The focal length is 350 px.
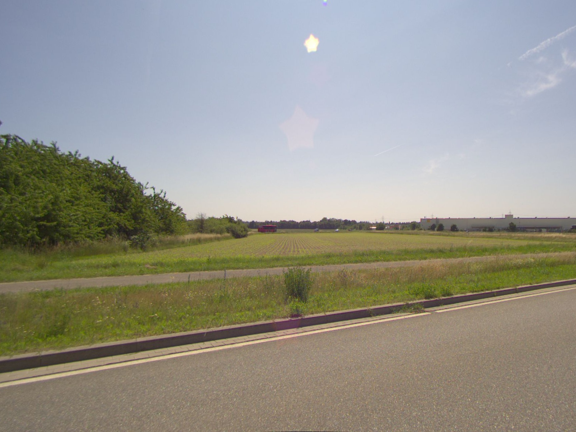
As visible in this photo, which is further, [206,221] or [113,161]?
[206,221]

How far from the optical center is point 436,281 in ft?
30.5

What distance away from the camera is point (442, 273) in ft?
35.5

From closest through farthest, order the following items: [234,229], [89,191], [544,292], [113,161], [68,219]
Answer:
[544,292] < [68,219] < [89,191] < [113,161] < [234,229]

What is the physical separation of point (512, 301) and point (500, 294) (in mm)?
1007

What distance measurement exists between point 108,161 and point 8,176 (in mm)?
12028

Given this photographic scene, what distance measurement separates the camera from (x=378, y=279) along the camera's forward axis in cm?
987

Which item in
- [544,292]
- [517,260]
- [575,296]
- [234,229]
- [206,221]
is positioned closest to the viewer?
[575,296]

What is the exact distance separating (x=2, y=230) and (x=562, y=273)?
75.4 feet

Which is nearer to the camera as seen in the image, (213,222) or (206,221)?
(206,221)

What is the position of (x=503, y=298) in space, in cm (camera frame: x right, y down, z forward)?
(497, 183, 792)

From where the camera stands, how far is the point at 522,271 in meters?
11.3

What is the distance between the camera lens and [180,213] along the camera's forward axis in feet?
137

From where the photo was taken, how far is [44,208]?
761 inches

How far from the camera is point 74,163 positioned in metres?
30.0

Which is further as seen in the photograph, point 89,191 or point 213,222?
point 213,222

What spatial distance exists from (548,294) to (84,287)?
1175 centimetres

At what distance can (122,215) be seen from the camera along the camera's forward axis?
93.7ft

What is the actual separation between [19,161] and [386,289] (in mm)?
23427

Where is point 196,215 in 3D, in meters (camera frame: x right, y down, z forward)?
(-17.03, -0.02, 67.47)

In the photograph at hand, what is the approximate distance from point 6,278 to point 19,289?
207cm

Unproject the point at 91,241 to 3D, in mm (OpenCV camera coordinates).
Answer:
(-13181, 1629, 24628)

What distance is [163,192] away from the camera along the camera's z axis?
40.7 meters
